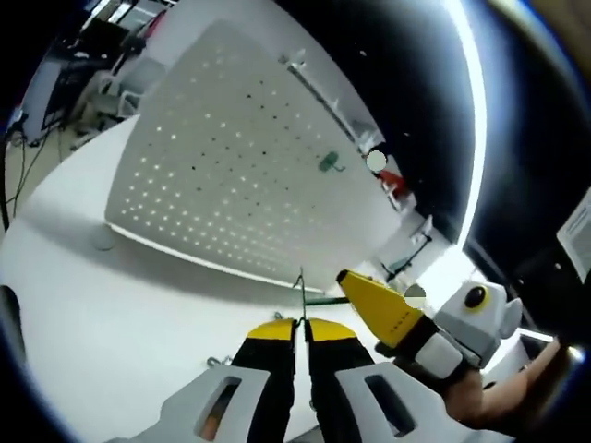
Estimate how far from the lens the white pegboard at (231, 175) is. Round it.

28 cm.

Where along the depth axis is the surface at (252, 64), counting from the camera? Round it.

18 cm.

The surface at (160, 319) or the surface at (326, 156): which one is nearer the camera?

The surface at (160, 319).

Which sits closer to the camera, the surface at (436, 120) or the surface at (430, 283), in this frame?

The surface at (436, 120).

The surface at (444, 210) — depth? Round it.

358 cm.

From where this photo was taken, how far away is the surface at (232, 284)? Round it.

40 cm.

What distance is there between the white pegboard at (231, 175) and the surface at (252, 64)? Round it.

17 cm.

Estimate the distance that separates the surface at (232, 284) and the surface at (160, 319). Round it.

19 cm.

